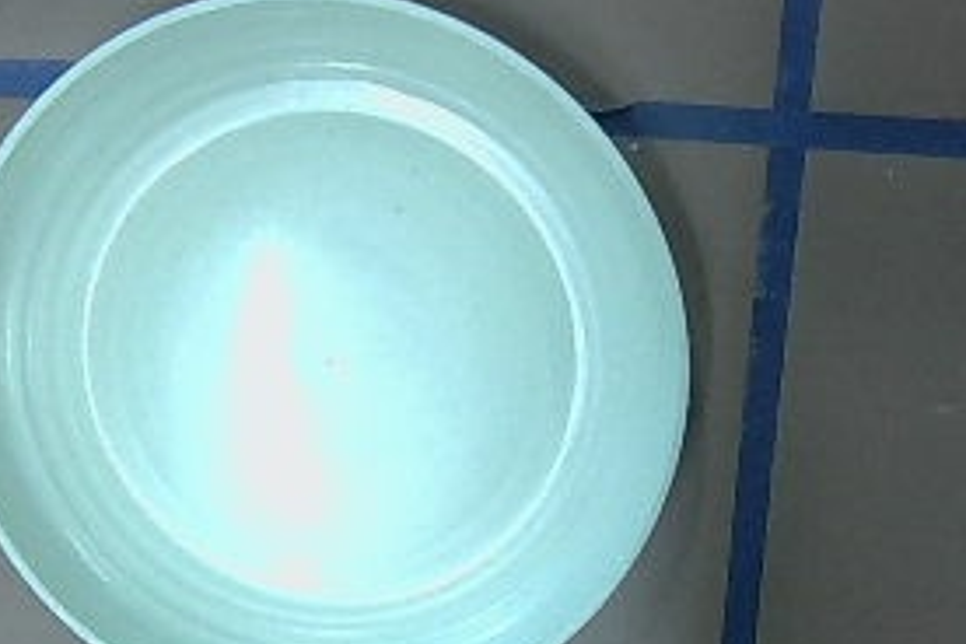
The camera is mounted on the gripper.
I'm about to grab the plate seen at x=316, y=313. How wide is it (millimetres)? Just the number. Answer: 197
